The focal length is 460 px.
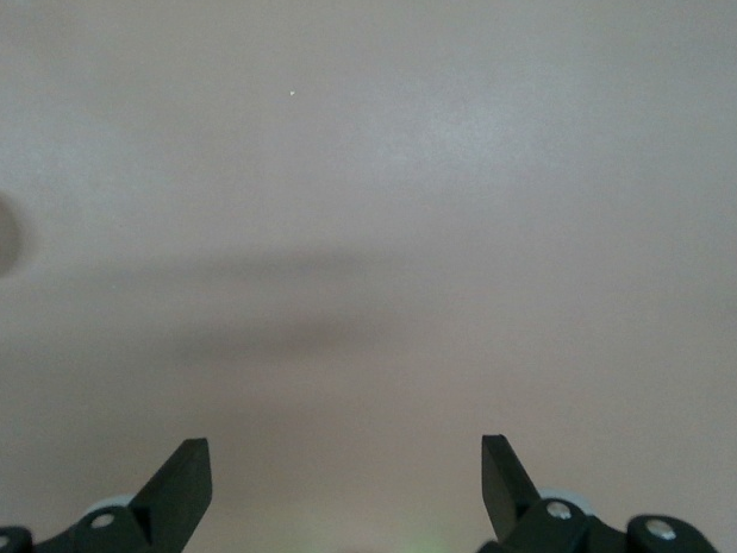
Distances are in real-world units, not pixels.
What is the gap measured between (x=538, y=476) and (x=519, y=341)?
20.4 centimetres

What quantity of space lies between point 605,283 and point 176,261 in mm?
563

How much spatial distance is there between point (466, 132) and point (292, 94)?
0.718 feet

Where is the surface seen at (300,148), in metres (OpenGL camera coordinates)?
(-0.085, 0.161, -0.577)

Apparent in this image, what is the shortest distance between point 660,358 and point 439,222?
35.2cm

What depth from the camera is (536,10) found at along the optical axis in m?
0.539

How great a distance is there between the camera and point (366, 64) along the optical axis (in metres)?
0.556

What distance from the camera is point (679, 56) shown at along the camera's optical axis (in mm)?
541

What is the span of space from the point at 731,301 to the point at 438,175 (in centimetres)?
42.1

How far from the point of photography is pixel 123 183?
593mm

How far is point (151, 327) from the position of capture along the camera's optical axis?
2.060 feet

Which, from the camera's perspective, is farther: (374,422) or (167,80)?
(374,422)

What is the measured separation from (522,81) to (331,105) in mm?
234

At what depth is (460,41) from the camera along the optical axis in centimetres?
54.8

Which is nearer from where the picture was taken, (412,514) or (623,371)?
(623,371)

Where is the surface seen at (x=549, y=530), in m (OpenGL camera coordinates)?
(0.039, -0.055, -0.097)

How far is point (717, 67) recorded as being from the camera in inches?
21.31

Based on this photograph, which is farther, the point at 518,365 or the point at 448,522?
the point at 448,522

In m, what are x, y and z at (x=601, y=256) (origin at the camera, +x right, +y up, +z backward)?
(0.302, 0.026, -0.587)

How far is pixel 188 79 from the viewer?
567mm

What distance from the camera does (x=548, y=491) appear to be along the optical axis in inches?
25.14
